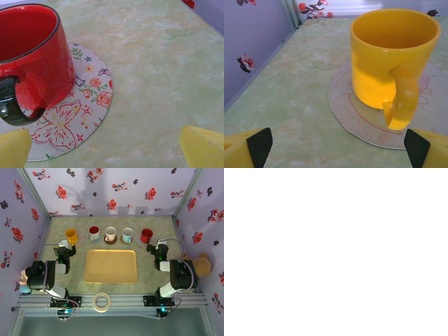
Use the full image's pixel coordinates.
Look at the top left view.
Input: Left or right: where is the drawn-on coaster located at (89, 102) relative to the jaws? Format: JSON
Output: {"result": "left"}
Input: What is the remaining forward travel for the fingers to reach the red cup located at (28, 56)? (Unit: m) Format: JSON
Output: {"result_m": 0.037}
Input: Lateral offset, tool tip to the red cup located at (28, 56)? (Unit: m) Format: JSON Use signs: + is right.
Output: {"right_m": -0.056}
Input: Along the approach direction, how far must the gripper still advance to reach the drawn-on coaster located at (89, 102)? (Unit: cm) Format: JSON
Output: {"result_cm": 7.9}
